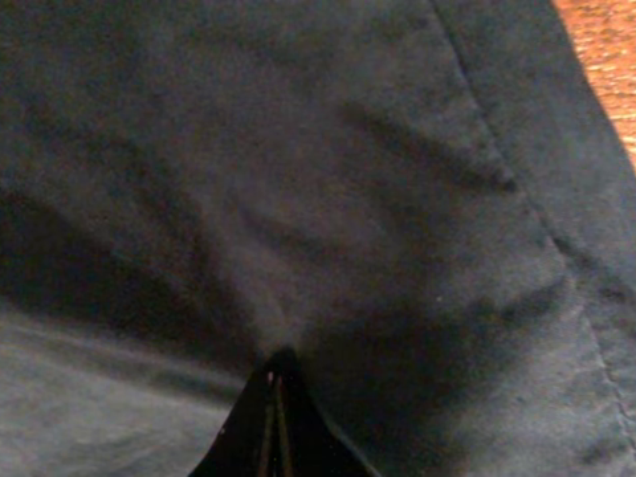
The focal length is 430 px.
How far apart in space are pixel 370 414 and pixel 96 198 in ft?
0.257

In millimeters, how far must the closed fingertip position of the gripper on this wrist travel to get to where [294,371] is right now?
7

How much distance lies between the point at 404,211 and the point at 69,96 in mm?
73

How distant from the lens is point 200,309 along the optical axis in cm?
9.4

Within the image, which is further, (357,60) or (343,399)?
(343,399)

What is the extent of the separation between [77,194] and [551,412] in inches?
4.38

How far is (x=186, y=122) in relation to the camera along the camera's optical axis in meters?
0.084

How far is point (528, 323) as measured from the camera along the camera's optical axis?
0.089 m

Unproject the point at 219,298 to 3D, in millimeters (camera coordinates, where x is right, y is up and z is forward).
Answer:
(-22, -13, 93)

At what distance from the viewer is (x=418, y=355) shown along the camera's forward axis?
94mm

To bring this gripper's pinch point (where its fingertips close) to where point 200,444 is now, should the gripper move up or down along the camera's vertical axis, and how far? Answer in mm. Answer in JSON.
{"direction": "down", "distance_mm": 18}

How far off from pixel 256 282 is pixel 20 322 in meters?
0.062

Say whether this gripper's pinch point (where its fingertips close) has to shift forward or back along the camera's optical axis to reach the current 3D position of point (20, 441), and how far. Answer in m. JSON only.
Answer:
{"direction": "forward", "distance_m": 0.021}

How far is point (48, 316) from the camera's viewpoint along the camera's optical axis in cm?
9.8

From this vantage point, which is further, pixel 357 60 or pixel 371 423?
pixel 371 423

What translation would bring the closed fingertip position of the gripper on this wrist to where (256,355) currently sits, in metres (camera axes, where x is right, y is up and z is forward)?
(-0.004, 0.008, 0.002)

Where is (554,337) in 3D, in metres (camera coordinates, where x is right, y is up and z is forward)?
(0.047, -0.020, 0.090)

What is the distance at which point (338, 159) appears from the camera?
85mm

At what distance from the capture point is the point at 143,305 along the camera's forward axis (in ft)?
0.312

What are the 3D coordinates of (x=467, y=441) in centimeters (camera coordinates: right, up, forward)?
(3.3, -4.5, 9.8)

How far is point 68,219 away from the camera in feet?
0.301

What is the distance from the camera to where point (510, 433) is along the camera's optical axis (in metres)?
0.096

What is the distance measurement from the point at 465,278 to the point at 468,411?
1.20 inches

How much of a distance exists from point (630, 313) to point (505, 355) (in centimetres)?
2.3
